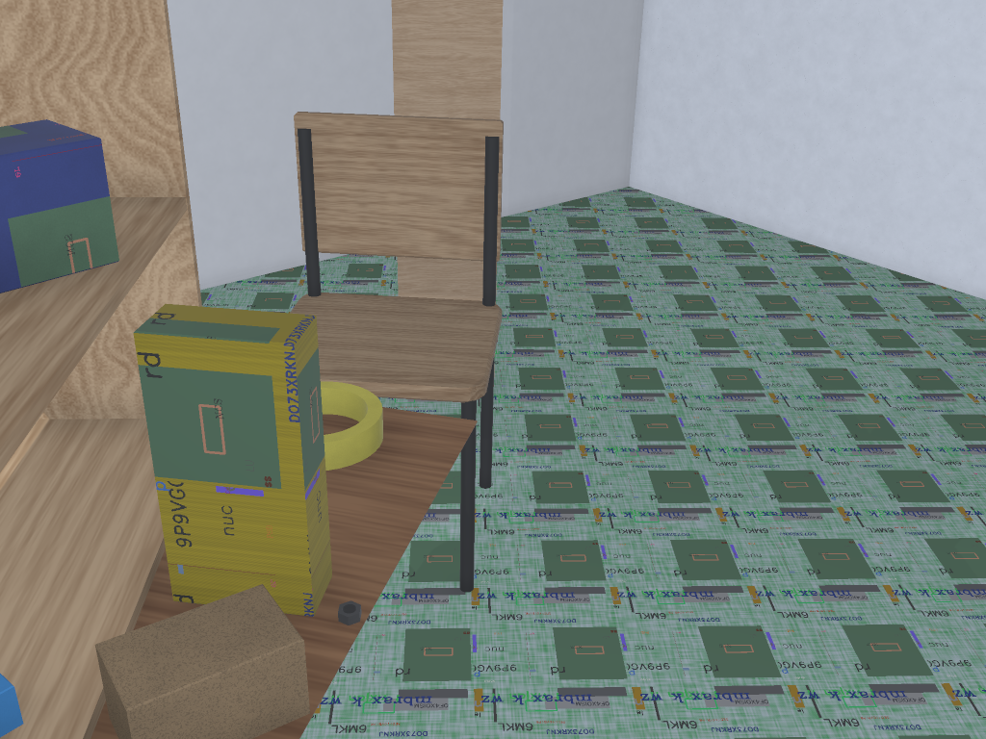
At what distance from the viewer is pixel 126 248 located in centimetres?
62.9

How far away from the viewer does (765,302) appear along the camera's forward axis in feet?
11.273

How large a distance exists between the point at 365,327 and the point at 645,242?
2105 mm

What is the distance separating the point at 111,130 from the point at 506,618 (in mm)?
1458

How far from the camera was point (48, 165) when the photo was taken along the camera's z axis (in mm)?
558

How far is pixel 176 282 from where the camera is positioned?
0.753m

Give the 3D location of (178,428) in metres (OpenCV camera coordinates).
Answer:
(-0.173, 0.033, 0.563)

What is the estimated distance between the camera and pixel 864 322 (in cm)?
330.0

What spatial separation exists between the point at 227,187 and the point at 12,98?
2.763m

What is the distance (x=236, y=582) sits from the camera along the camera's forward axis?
606mm

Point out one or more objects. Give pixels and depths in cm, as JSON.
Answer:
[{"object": "box", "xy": [238, 452], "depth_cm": 56.5}]

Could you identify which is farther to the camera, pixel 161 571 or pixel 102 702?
pixel 161 571

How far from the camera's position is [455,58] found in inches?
96.11

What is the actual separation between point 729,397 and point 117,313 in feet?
7.406

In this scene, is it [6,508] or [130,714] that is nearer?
[130,714]

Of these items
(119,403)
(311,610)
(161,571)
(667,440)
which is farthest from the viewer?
(667,440)

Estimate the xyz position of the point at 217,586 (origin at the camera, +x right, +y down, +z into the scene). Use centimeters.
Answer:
(-16.4, 12.9, 61.0)

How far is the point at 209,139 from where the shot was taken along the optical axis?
10.709ft
